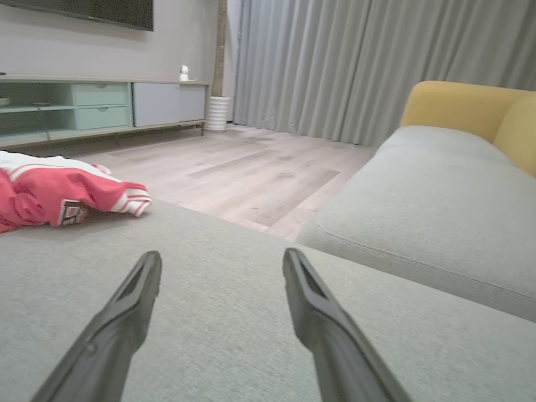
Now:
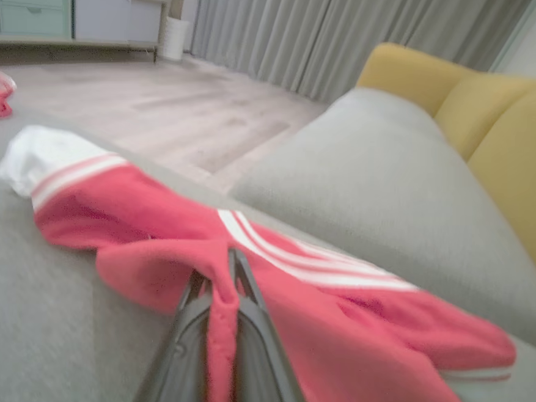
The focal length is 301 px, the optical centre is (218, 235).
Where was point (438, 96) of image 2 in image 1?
[493, 121]
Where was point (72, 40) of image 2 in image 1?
[133, 127]
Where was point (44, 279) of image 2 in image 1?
[169, 326]
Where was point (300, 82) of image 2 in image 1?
[341, 131]
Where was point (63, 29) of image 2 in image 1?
[126, 120]
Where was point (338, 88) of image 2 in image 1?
[382, 130]
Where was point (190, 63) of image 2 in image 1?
[234, 131]
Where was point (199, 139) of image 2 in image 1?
[252, 196]
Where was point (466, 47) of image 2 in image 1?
[510, 72]
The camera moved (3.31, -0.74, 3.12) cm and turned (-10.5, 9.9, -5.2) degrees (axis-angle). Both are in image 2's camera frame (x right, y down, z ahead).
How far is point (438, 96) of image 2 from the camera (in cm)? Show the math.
Same point in image 1: (493, 121)
Lens distortion: too large to triangulate
Estimated depth ≈ 207.1 cm
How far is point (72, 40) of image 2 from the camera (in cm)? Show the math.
Same point in image 1: (133, 127)
Lens distortion: small
With the camera's turn undone = (133, 127) rotated by (10.5, -9.9, 5.2) degrees = (77, 38)
Shift in x = 77 − 72 = 5 px, too small to triangulate
Estimated depth ≈ 197.1 cm
